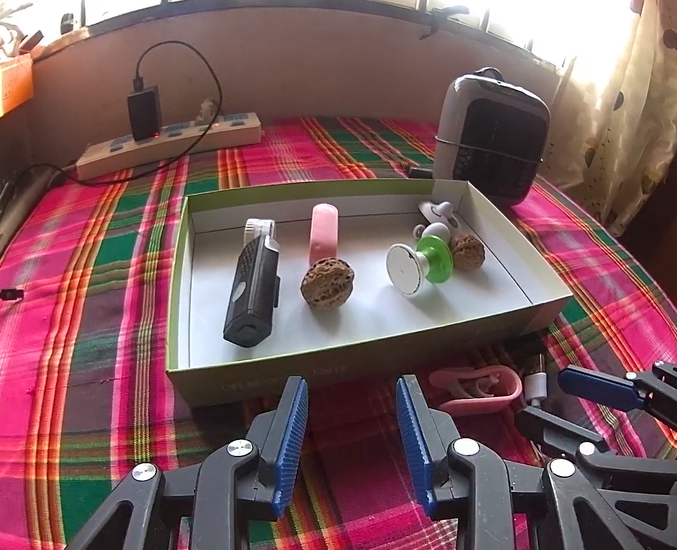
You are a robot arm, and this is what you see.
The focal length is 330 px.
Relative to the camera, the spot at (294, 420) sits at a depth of 3.6 inches.
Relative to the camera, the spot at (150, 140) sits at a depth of 13.3 inches.
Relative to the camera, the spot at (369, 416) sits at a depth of 5.8 inches.
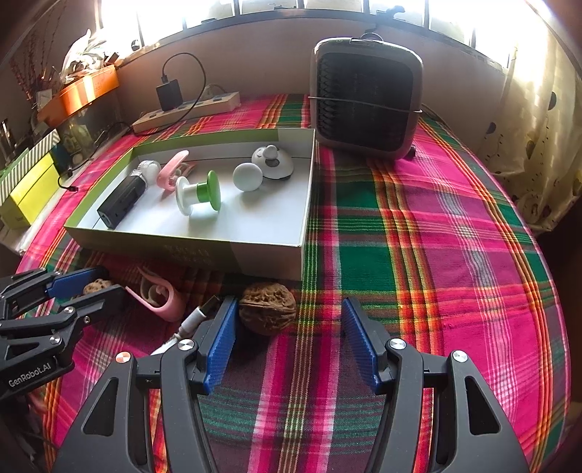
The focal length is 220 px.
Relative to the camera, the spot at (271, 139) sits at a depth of 8.4 inches.
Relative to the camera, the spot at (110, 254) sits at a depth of 6.2 inches.
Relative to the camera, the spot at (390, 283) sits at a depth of 5.2 inches.
